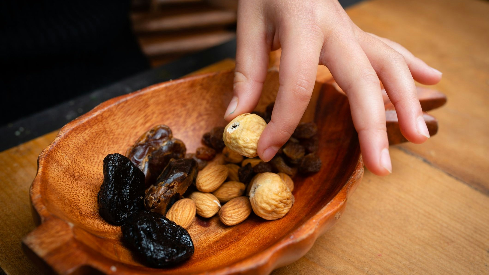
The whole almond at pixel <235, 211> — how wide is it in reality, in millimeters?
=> 14
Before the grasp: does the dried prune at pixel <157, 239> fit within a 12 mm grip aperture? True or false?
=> false
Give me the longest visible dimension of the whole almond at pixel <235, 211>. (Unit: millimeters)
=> 20
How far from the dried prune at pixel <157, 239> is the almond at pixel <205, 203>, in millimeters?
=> 46
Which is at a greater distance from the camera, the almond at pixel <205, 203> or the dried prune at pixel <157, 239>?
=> almond
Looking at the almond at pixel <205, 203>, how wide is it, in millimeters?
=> 15
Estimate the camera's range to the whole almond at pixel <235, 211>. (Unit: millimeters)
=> 247
